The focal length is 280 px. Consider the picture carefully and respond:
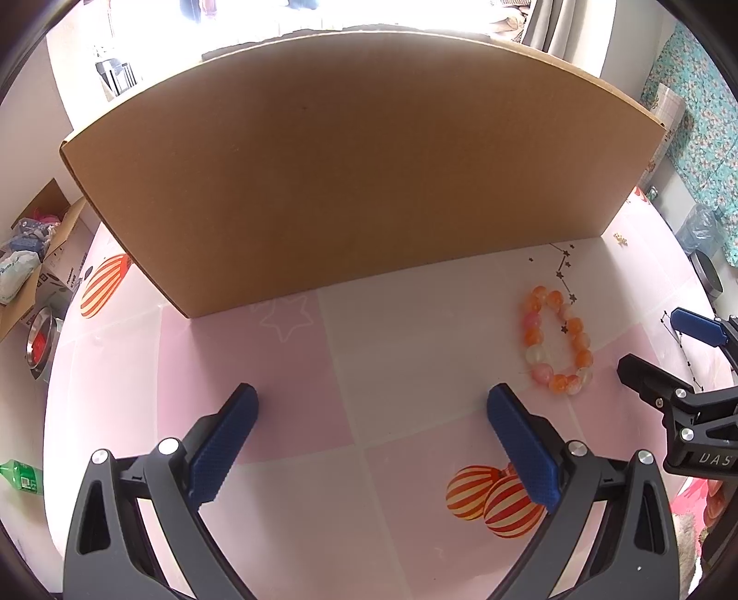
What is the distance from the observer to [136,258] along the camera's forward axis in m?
0.085

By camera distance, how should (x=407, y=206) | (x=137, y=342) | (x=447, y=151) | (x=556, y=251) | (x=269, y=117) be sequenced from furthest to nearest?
(x=556, y=251), (x=137, y=342), (x=407, y=206), (x=447, y=151), (x=269, y=117)

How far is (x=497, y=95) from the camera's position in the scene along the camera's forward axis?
0.063m

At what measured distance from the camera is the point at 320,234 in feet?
0.346

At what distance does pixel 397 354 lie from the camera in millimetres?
120

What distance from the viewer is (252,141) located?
64 mm

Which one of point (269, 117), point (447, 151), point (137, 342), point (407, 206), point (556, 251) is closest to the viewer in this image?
point (269, 117)

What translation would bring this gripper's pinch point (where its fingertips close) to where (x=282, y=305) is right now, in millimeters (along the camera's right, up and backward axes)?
(-42, 37, -2)

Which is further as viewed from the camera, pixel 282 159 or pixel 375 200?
pixel 375 200

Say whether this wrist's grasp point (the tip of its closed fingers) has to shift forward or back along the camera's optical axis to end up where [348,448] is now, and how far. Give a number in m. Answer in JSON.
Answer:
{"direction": "back", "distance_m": 0.030}

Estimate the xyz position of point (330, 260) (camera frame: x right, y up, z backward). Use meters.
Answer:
(-0.017, 0.022, -0.121)

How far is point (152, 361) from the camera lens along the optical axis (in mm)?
119

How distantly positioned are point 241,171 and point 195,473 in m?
0.088

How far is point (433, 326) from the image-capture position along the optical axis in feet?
0.415

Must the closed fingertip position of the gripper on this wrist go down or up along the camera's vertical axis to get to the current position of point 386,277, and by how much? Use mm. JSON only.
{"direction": "up", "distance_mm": 52}

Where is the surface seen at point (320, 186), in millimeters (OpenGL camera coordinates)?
(-16, 41, -86)

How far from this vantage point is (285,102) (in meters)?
0.057

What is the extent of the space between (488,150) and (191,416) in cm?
16.5

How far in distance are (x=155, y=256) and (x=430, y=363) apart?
0.123 meters

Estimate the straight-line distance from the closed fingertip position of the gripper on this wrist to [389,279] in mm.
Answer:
52

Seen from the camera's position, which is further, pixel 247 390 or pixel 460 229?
pixel 460 229

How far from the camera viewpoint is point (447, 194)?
10.1 centimetres

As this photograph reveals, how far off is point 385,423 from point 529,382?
0.068m

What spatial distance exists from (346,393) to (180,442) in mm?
67

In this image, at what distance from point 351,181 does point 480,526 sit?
0.448ft

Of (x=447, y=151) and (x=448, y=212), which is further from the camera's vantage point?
(x=448, y=212)

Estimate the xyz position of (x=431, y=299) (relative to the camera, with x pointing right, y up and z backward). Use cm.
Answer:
(3.0, 0.5, -13.3)
